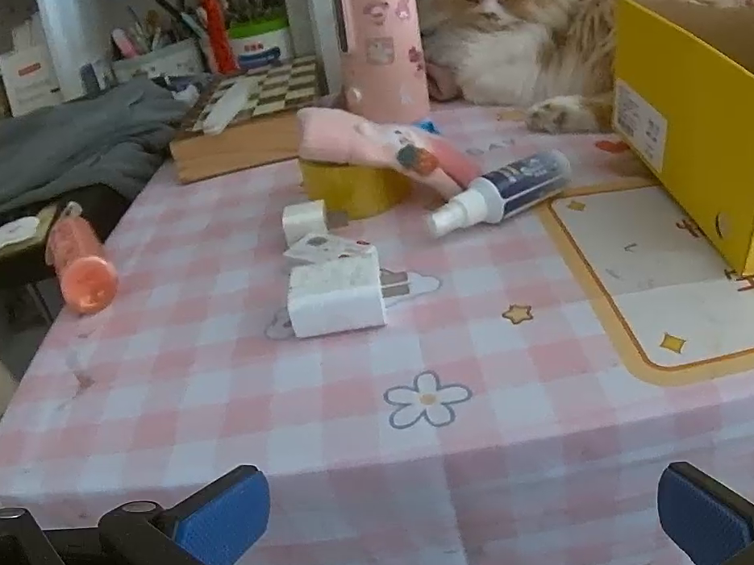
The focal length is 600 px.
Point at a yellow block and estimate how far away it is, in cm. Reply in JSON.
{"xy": [349, 192], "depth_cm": 41.7}
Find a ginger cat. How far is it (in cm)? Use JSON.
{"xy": [519, 35], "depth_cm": 58.1}
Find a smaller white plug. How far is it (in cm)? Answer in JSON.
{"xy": [303, 222], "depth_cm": 39.0}
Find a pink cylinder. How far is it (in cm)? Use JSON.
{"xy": [377, 41], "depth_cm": 52.4}
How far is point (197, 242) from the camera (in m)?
0.430
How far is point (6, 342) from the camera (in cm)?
91.6
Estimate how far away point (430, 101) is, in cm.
63.8
